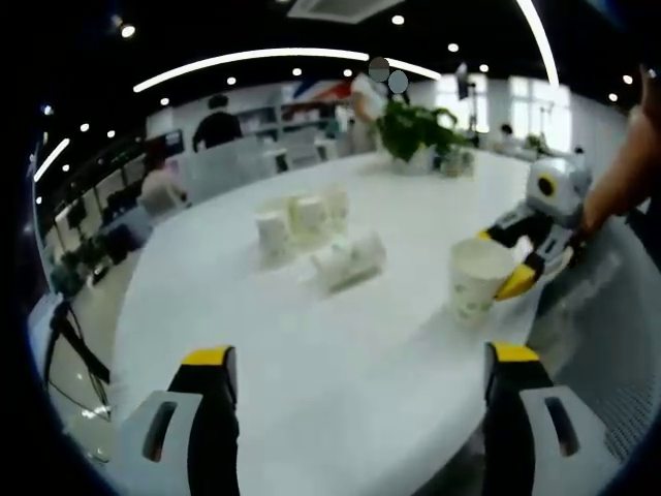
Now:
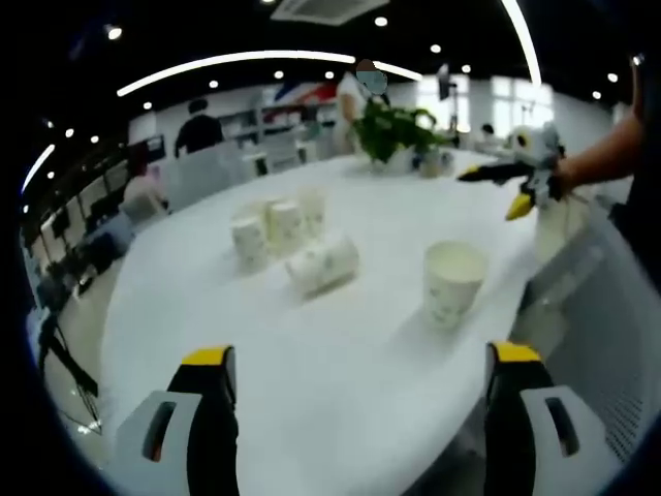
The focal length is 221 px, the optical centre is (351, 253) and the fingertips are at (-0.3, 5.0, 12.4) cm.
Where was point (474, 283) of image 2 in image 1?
[500, 280]
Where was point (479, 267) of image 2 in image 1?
[505, 264]
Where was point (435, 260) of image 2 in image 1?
[461, 257]
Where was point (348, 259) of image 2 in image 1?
[374, 254]
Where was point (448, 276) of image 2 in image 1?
[474, 273]
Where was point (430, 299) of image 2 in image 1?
[455, 295]
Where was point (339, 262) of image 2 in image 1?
[365, 255]
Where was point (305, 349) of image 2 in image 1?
[328, 342]
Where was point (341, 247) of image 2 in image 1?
[367, 241]
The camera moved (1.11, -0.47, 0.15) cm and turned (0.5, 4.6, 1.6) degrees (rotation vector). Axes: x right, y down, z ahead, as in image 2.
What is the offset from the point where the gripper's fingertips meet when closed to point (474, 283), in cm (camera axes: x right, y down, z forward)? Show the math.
In image 1: (500, 280)
Lens distortion: too large to triangulate
Estimated depth ≈ 17.7 cm
Right of the camera ≈ 11.1 cm
Down from the camera ≈ 2.7 cm
Offset = (right, down, depth) − fingertips = (11.1, 2.7, 17.7) − (-0.3, 5.0, 12.4) = (11.4, -2.3, 5.3) cm
Would the fingertips close on that exact spot? no
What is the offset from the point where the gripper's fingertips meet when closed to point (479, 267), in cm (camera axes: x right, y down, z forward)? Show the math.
In image 1: (505, 264)
Lens distortion: too large to triangulate
Estimated depth ≈ 18.4 cm
Right of the camera ≈ 12.1 cm
Down from the camera ≈ 1.3 cm
Offset = (right, down, depth) − fingertips = (12.1, 1.3, 18.4) − (-0.3, 5.0, 12.4) = (12.4, -3.7, 6.0) cm
Would the fingertips close on that exact spot? no
